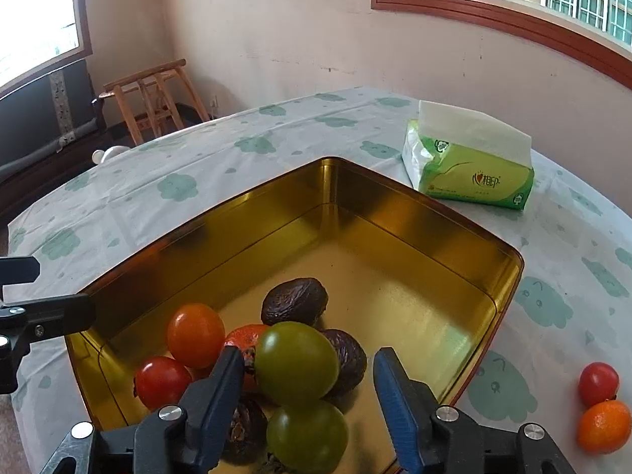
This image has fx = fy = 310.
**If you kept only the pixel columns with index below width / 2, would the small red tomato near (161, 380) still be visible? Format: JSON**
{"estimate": "yes"}

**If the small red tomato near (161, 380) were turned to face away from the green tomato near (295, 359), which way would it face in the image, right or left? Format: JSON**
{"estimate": "left"}

